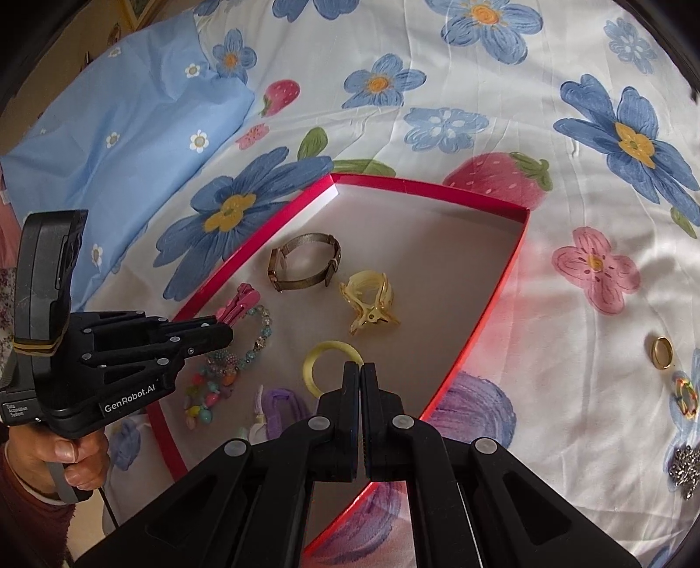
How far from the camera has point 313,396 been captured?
0.151 m

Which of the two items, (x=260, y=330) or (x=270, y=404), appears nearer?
(x=270, y=404)

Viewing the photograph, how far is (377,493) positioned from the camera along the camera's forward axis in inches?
4.16

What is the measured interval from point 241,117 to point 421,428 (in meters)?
0.677

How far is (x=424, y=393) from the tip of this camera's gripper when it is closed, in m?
0.038

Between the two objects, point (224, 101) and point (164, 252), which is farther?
point (224, 101)

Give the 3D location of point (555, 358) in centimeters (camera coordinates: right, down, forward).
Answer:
(11.5, 3.5, 12.0)

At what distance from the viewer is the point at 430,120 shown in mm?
290

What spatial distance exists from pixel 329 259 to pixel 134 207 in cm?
46.7

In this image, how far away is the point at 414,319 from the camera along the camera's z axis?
6.43 inches

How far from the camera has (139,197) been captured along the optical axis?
0.376 meters

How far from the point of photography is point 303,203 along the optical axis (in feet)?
0.869

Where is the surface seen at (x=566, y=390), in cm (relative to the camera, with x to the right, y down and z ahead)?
(11.6, 5.1, 10.7)

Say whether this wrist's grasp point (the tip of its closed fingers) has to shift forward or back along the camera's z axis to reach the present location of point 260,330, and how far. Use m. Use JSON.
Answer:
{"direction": "forward", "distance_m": 0.066}

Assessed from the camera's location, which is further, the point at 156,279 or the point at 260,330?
the point at 156,279

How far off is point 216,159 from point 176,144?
0.349 ft

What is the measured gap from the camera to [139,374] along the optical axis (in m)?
0.098

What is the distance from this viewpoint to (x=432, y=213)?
21.4 cm

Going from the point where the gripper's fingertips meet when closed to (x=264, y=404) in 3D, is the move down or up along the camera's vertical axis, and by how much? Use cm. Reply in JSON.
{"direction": "down", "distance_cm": 2.3}

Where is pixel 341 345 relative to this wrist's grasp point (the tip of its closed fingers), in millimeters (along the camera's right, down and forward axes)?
(-9, -11, 11)

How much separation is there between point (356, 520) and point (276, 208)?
297 millimetres

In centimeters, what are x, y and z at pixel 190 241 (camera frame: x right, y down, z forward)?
(-22.8, -7.8, 31.6)

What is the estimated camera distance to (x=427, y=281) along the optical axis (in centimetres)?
17.7

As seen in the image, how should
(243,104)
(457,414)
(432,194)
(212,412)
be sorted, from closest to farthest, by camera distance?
(457,414), (212,412), (432,194), (243,104)

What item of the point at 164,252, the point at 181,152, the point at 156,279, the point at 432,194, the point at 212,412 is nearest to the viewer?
the point at 212,412

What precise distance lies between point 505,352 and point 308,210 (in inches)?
8.93

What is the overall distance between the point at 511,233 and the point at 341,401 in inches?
6.74
